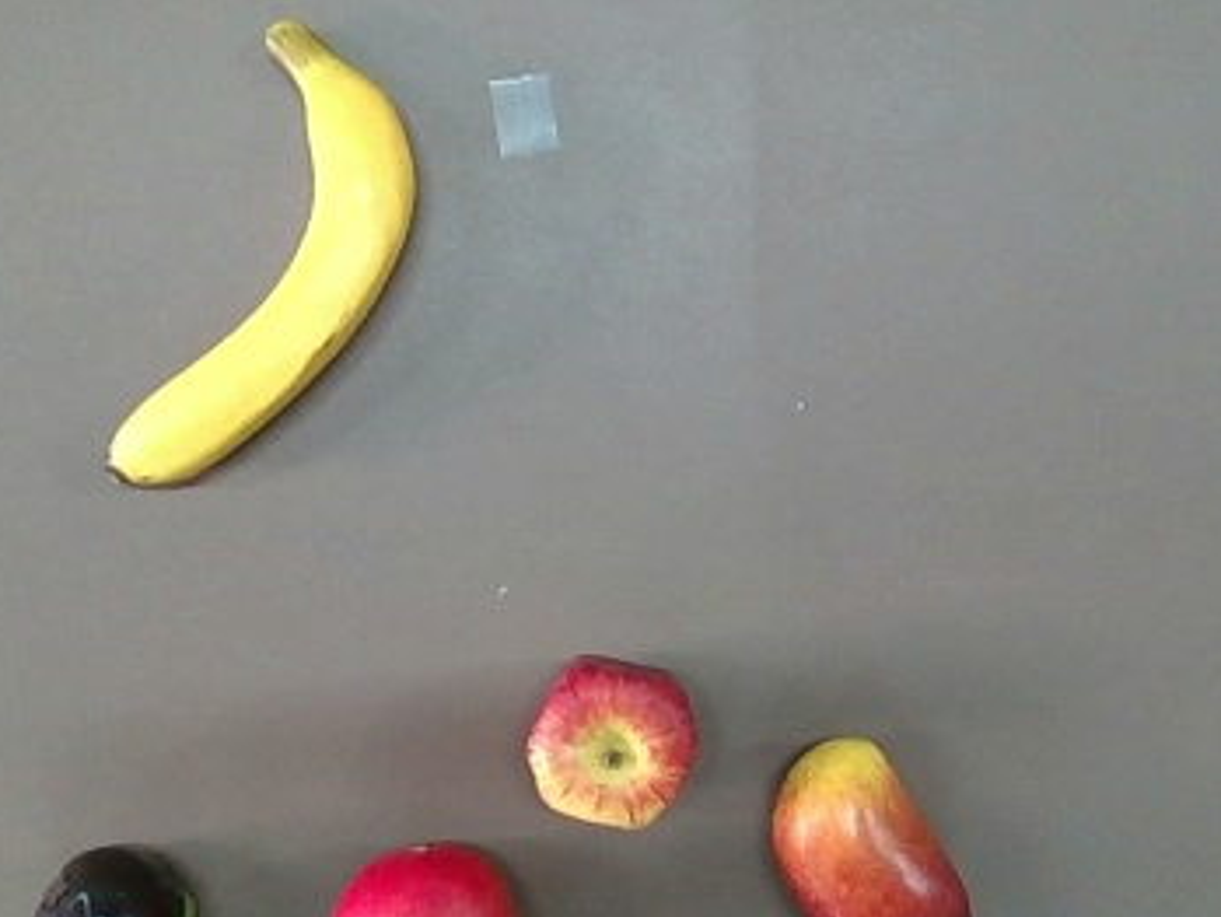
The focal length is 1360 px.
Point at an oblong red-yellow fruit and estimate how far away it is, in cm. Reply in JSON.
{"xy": [865, 866], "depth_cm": 53.4}
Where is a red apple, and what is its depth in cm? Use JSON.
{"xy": [610, 740], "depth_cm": 52.0}
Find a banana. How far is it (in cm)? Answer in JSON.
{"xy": [208, 411], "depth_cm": 52.6}
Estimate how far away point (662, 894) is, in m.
0.592
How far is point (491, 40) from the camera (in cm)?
53.7
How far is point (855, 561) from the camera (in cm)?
56.9
